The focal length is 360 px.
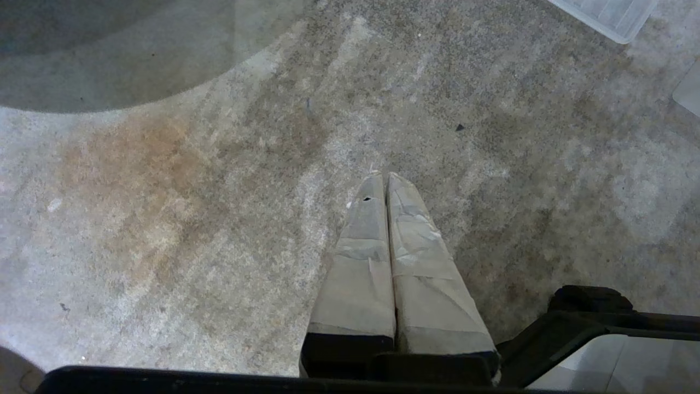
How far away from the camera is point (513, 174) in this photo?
576 millimetres

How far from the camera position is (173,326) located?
1.913ft

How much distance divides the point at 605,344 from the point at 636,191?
369mm

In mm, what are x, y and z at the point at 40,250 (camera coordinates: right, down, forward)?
(-518, 79, 591)

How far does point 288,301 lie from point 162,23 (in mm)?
511

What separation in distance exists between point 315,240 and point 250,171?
157mm

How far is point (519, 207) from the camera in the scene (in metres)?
0.575

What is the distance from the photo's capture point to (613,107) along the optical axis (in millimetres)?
574

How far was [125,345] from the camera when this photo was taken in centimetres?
58.5

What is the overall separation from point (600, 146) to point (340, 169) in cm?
42.8

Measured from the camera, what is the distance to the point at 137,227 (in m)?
0.587

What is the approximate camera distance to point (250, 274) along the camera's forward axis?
0.581m

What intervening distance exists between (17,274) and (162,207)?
271 mm

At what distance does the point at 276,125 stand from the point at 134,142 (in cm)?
24.2

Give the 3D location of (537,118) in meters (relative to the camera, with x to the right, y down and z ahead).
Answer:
(0.308, -0.139, 0.576)

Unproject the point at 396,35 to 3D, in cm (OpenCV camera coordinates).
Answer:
(7.8, -27.9, 58.4)

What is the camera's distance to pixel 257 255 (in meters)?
0.581

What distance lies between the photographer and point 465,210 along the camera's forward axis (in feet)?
1.892
